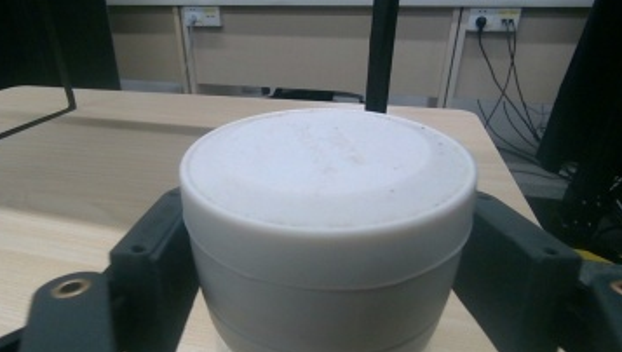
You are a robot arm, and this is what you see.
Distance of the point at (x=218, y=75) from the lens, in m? Estimated at 1.681 m.
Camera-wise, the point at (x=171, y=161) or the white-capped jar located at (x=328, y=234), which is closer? Going with the white-capped jar located at (x=328, y=234).
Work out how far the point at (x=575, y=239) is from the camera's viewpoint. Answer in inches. I'd estimate 48.7 in.
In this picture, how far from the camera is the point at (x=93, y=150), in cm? Roughly 40.1 cm.
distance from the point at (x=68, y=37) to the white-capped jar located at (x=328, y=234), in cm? I'd say 173.4 cm.
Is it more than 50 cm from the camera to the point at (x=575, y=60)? yes
